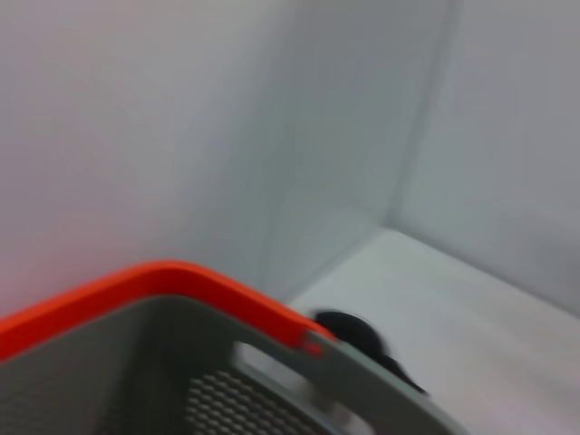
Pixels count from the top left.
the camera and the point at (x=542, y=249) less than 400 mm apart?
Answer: nope
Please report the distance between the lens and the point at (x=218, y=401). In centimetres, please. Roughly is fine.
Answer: 42
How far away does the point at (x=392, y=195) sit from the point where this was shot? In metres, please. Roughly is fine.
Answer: 0.87
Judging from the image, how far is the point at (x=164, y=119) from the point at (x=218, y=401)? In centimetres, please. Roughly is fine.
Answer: 21
